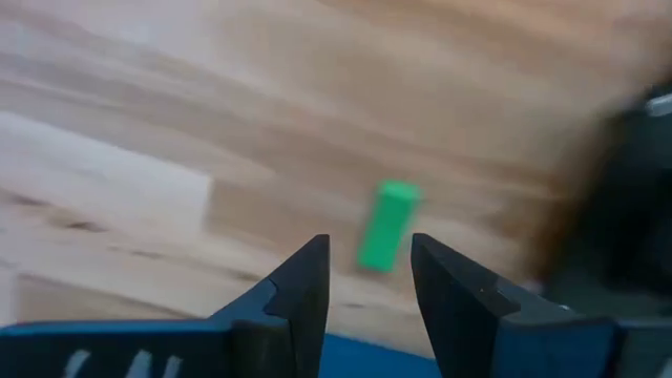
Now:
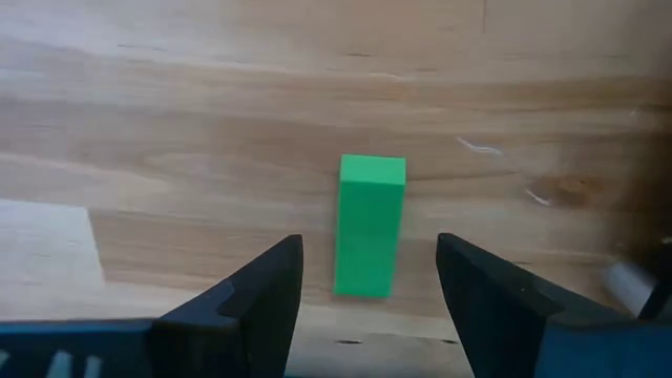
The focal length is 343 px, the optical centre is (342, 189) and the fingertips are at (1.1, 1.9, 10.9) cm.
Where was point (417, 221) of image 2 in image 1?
[415, 226]
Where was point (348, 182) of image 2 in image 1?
[380, 194]
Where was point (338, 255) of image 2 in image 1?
[364, 241]
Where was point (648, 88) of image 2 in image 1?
[546, 178]
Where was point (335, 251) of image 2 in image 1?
[362, 238]
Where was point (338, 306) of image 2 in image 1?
[357, 278]
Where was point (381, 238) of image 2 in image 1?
[394, 231]
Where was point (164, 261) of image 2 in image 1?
[253, 225]
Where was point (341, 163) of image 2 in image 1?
[380, 182]
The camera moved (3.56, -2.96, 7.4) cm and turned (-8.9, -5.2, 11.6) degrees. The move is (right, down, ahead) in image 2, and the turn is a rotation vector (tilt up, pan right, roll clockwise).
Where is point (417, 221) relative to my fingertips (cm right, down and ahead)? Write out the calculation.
Match in image 1: (415, 226)
Lens distortion: small
Without the rotation = (415, 226) rotated by (8.9, 5.2, -11.6) degrees = (449, 154)
Parallax in y = 154 − 221 = -67 px
Pixels from centre = 154 − 189 = -35 px
Depth = (focal length × move down − pixels from centre × move ahead) / parallax = (343 × (-2.96) − (-35) × 7.4) / (-67) = (-1015.28 − (-259)) / (-67) = -756.28 / (-67) = 11.3 cm
Right of the camera = (x − centre x) × depth / focal length = (417 − 342) × 11.3 / 343 = 2.5 cm
Down from the camera = (y − centre y) × depth / focal length = (221 − 189) × 11.3 / 343 = 1.1 cm
From the fingertips = (right, down, depth) − fingertips = (2.5, 1.1, 11.3) − (1.1, 1.9, 10.9) = (1.4, -0.8, 0.4) cm
Is that point where the fingertips would close? maybe
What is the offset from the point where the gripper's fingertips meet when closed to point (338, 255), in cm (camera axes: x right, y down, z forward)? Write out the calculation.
Match in image 1: (364, 241)
Lens distortion: small
Without the rotation = (364, 241) rotated by (8.9, 5.2, -11.6) degrees = (400, 179)
Parallax in y = 179 − 255 = -76 px
Pixels from centre = 179 − 189 = -10 px
Depth = (focal length × move down − pixels from centre × move ahead) / parallax = (343 × (-2.96) − (-10) × 7.4) / (-76) = (-1015.28 − (-74)) / (-76) = -941.28 / (-76) = 12.4 cm
Right of the camera = (x − centre x) × depth / focal length = (338 − 342) × 12.4 / 343 = -0.1 cm
Down from the camera = (y − centre y) × depth / focal length = (255 − 189) × 12.4 / 343 = 2.4 cm
From the fingertips = (right, down, depth) − fingertips = (-0.1, 2.4, 12.4) − (1.1, 1.9, 10.9) = (-1.2, 0.5, 1.5) cm
Is that point where the fingertips would close? maybe
